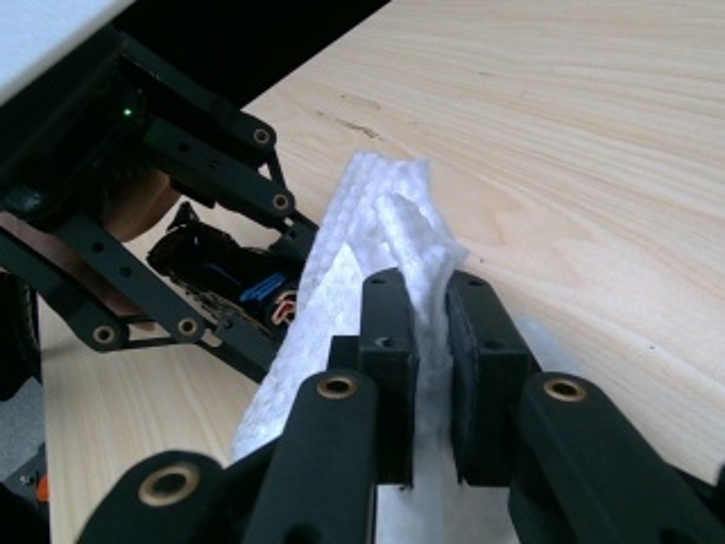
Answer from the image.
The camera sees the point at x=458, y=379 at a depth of eighty-five millimetres.
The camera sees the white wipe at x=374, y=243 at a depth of one hundred thirty-three millimetres.
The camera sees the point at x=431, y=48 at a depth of three hundred eighty-eight millimetres.
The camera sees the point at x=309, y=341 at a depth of one hundred twenty-one millimetres.
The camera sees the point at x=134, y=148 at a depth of one hundred fifty-two millimetres.
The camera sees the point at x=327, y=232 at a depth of one hundred fifty-five millimetres.
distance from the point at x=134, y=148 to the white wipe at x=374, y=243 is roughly eighty-two millimetres
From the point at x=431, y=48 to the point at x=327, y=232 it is two hundred ninety-three millimetres.
